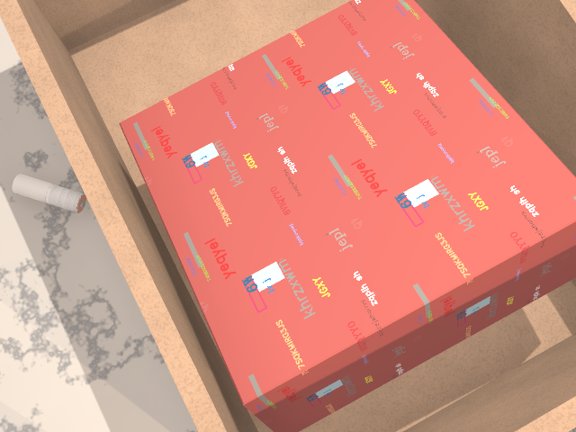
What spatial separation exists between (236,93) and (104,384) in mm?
216

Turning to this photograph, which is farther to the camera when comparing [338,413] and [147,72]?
[147,72]

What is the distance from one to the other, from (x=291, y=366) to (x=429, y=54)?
194mm

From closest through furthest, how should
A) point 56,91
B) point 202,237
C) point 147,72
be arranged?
point 56,91, point 202,237, point 147,72

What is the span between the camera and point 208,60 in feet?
1.674

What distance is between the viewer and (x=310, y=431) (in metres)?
0.445

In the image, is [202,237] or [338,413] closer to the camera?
[202,237]

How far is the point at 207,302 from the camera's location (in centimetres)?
34.0

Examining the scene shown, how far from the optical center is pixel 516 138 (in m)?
0.346

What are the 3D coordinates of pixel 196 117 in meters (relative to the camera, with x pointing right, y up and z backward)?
(-0.054, 0.059, -0.400)

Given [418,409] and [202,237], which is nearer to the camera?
[202,237]

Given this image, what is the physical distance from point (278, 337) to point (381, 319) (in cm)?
5.0

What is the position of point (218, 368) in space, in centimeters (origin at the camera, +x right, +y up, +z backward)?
(-4.1, -8.9, -39.4)

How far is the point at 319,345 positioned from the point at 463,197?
0.103 m

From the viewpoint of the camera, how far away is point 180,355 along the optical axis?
29.4 centimetres

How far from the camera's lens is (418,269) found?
1.062ft

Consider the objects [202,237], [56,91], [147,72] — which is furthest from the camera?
[147,72]

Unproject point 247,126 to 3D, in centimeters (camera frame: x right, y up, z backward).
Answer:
(-2.3, 5.2, -38.9)

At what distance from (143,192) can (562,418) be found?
1.033ft

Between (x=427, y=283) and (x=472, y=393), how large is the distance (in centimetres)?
16.0

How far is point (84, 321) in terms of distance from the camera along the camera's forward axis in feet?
1.530

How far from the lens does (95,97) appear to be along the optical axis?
50.3 centimetres

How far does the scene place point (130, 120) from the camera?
1.348 feet
